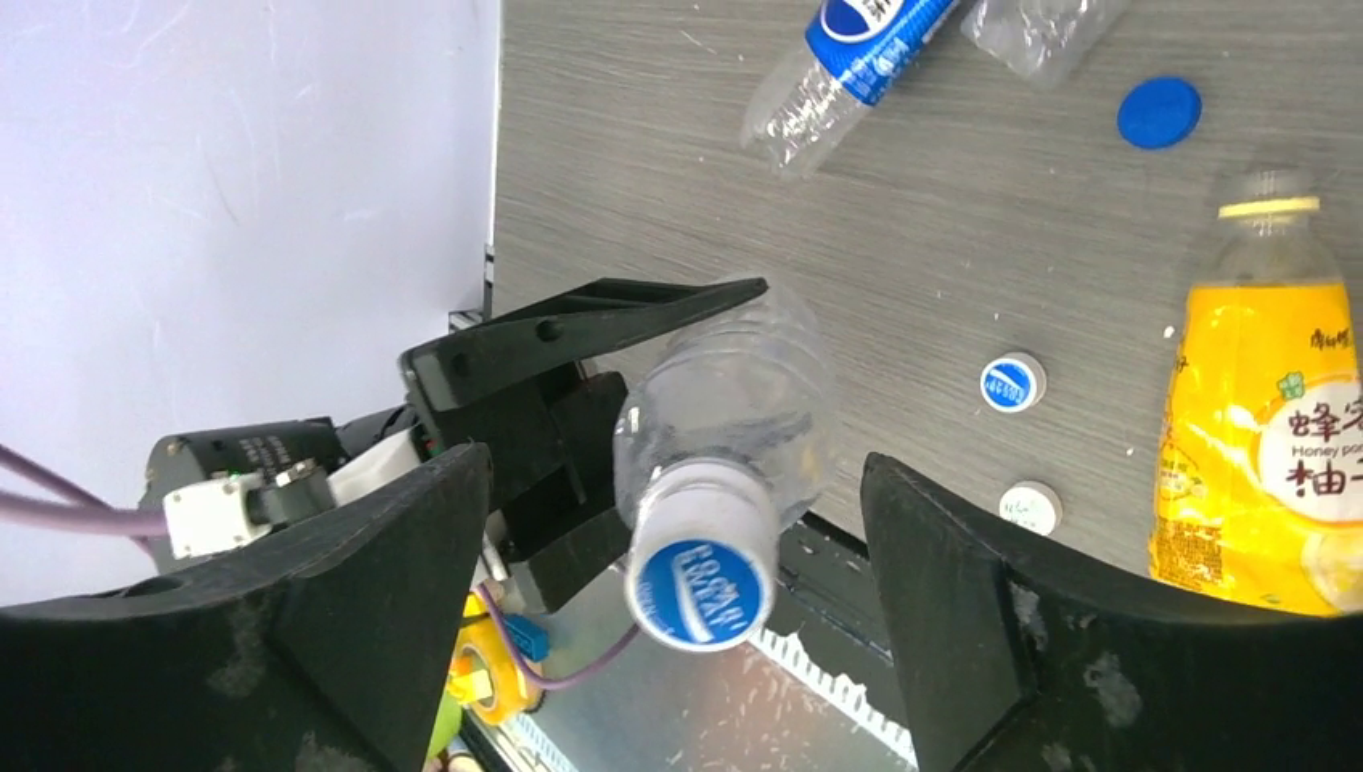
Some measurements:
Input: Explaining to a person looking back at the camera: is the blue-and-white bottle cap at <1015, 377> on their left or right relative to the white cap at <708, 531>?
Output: Left.
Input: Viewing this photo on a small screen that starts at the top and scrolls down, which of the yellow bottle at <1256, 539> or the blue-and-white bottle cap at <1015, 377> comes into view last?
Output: The yellow bottle.
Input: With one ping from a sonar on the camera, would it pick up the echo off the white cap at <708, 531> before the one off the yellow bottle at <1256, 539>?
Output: Yes.
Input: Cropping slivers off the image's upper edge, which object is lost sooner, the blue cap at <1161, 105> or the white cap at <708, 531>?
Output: The blue cap.
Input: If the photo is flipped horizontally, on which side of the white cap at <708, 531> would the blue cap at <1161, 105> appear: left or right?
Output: Left.
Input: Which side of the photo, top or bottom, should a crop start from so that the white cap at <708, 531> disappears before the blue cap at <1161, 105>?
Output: Bottom.
